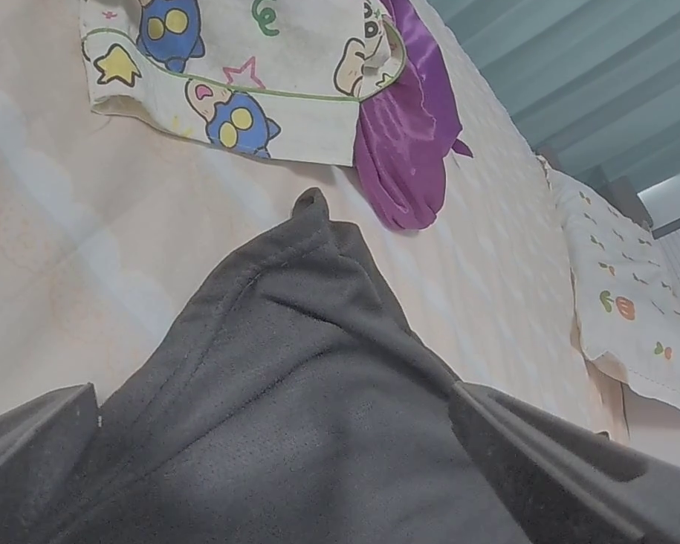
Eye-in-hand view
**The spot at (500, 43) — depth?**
118.6 cm

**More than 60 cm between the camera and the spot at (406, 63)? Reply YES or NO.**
NO

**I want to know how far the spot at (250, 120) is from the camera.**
18.1 cm

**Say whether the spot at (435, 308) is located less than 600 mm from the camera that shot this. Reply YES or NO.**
YES

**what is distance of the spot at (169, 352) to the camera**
11.9 cm

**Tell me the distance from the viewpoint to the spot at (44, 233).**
10.2 cm

